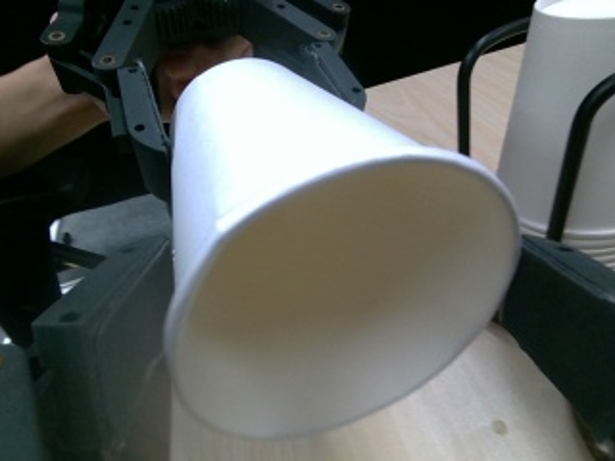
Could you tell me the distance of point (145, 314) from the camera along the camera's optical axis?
70mm

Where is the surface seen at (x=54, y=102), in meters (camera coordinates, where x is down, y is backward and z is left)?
(-0.084, -0.270, 0.166)

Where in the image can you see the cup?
(327, 289)

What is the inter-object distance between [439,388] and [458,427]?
2.0 centimetres

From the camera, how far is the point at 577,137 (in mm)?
149

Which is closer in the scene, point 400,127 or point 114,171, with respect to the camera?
point 400,127

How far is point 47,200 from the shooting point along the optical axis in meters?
0.354

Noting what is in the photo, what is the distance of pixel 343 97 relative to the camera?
0.134m

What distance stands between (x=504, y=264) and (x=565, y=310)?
0.039 ft

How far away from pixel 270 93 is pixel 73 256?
1.327 m

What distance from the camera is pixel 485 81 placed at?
0.451m

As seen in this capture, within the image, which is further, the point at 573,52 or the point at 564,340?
the point at 573,52

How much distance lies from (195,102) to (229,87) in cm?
1.2

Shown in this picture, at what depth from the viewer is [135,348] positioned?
0.066 metres

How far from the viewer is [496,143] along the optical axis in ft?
1.185

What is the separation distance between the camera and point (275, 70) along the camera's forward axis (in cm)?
12.1

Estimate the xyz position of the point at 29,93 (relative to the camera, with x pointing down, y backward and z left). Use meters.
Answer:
(-0.090, -0.269, 0.182)

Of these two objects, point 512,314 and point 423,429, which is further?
point 423,429
